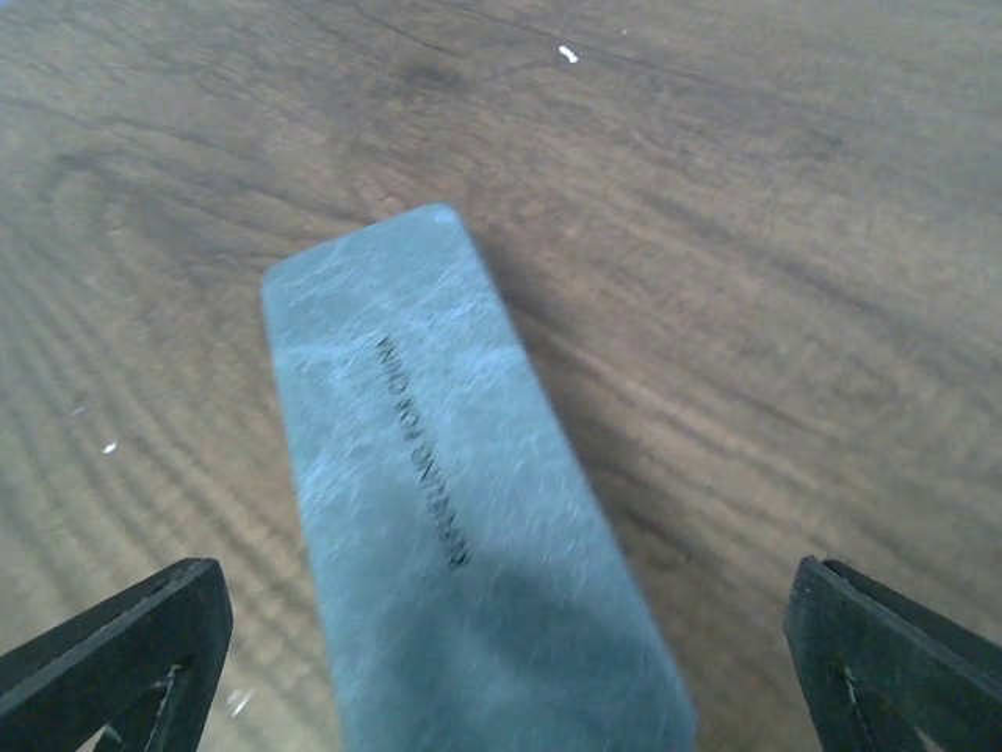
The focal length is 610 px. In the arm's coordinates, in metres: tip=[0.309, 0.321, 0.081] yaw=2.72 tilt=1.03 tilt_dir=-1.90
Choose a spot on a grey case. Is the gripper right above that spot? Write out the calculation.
Grey case: pixel (489, 625)
Going straight down, the gripper lands at: (532, 635)
Gap right in the picture ~ -0.008 m
Gap up in the picture ~ 0.002 m
Picture right, in the arm's axes = (cos(yaw), sin(yaw)) = (cos(2.72), sin(2.72)) = (-0.912, 0.409)
Picture up, in the arm's axes = (-sin(yaw), cos(yaw)) = (-0.409, -0.912)
Move = gap right * picture right + gap up * picture up = -0.008 * (-0.912, 0.409) + 0.002 * (-0.409, -0.912) = (0.006, -0.005) m
Goal = tip + move = (0.309, 0.321) + (0.006, -0.005) = (0.315, 0.316) m
Distance to move = sqrt(0.006**2 + (-0.005)**2) = 0.008 m
Lined up (within 0.02 m)? 0.008 < 0.02, so yes
